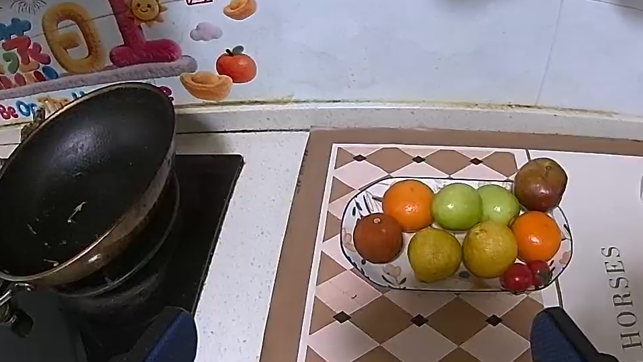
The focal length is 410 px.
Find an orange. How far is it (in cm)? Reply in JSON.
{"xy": [409, 201], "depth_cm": 45.1}
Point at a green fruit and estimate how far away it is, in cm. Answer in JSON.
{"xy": [457, 204], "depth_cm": 42.3}
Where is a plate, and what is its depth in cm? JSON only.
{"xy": [393, 274], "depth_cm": 44.0}
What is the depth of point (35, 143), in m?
0.450
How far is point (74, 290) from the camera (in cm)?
37.2
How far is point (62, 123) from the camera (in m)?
0.474
